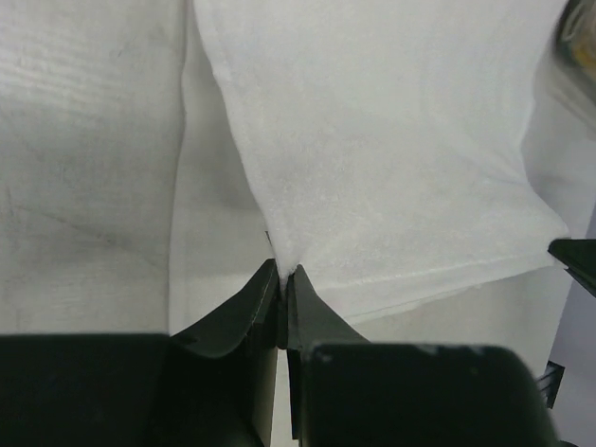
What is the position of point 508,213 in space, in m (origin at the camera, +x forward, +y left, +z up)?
(0.357, -0.203, 0.010)

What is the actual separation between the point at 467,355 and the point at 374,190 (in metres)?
0.254

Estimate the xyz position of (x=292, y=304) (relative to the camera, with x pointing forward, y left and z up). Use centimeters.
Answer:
(10.0, 0.2, -2.2)

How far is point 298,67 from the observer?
0.226m

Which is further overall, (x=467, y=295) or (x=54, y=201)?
(x=467, y=295)

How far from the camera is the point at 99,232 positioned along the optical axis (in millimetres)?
185

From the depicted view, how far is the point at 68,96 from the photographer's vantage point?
0.539 ft

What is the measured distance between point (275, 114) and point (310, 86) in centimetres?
3.1

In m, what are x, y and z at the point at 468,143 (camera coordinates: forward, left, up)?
(0.341, -0.156, 0.073)

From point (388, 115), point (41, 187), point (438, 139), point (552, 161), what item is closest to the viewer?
point (41, 187)

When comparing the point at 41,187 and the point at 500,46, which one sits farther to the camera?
the point at 500,46

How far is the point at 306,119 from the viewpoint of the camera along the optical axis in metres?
0.236

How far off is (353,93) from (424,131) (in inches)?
3.28

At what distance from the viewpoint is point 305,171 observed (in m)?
0.241

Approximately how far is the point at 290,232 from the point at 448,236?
0.165 meters

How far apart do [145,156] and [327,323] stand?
0.146 meters

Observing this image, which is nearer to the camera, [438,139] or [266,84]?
[266,84]

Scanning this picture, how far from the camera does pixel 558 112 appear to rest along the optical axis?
46.7 centimetres

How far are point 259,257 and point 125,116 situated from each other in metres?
0.114

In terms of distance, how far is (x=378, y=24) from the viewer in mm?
256

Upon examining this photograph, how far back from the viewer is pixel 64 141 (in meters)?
0.167

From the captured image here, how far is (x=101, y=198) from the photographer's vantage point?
0.182 meters

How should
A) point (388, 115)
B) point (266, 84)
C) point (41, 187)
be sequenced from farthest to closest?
point (388, 115) > point (266, 84) > point (41, 187)
